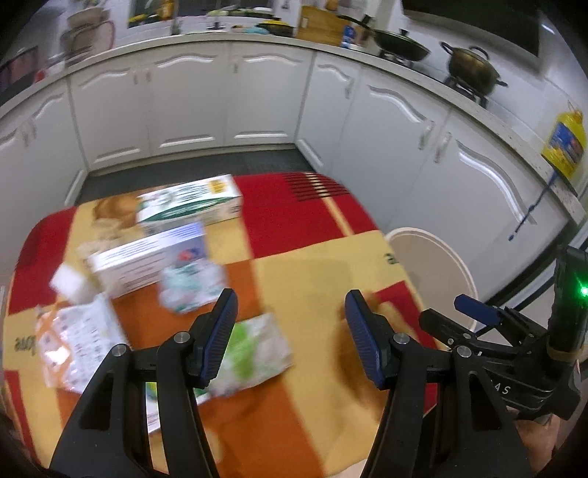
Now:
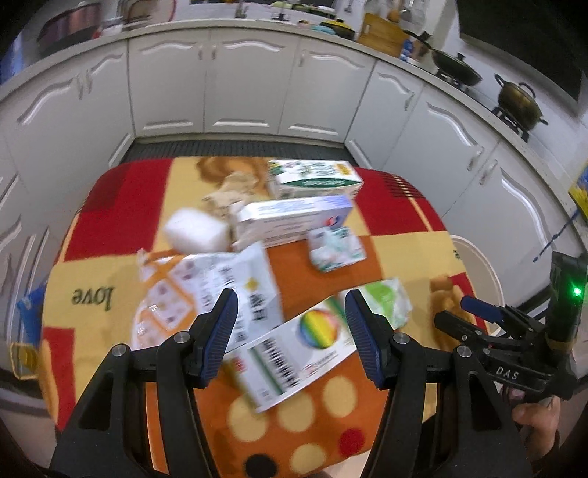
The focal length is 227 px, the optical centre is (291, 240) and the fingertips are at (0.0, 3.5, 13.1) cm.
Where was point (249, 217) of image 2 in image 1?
[98, 268]
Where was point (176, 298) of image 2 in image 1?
[57, 346]
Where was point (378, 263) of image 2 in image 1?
[257, 293]
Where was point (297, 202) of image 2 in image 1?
[141, 243]
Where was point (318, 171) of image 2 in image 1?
[184, 196]
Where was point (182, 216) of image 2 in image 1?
[59, 272]
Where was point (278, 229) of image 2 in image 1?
[130, 273]
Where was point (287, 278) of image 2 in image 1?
[149, 322]
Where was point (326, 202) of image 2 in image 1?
[172, 236]
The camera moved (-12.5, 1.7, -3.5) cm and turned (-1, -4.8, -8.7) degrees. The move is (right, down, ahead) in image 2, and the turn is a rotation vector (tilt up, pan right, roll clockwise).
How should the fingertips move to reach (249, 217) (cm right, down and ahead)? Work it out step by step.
In image 1: (98, 268)
Lens distortion: too large to triangulate
Estimated depth ≈ 19.8 cm
Right of the camera = (x - centre x) × depth / focal length = (249 - 291) × 19.8 / 227 = -3.7 cm
Down from the camera = (y - centre y) × depth / focal length = (217 - 240) × 19.8 / 227 = -2.0 cm
From the fingertips = (right, down, depth) - fingertips = (-3.7, -2.0, 19.8) - (0.0, 3.5, 13.1) = (-3.7, -5.5, 6.7) cm
Would closing now pinch that exact spot? no
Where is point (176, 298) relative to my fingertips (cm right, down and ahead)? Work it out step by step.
In image 1: (57, 346)
Lens distortion: too large to triangulate
Estimated depth ≈ 15.3 cm
Right of the camera ≈ -8.7 cm
Down from the camera ≈ 4.4 cm
From the fingertips = (right, down, depth) - fingertips = (-8.7, 4.4, 15.3) - (0.0, 3.5, 13.1) = (-8.7, 0.9, 2.2) cm
Would closing now pinch that exact spot? no
